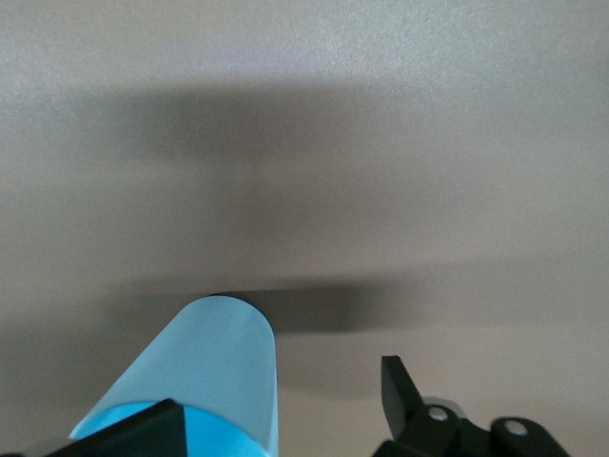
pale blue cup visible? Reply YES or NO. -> YES
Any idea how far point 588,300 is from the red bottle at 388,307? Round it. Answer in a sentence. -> This photo doesn't show any red bottle.
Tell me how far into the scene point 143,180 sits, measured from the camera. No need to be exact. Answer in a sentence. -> Point 143,180 has a depth from the camera of 173 millimeters.
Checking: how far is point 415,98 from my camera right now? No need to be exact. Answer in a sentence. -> The camera's distance to point 415,98 comes out to 157 millimeters.
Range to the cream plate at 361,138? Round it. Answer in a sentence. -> I can't answer that: there isn't a cream plate in the photo.
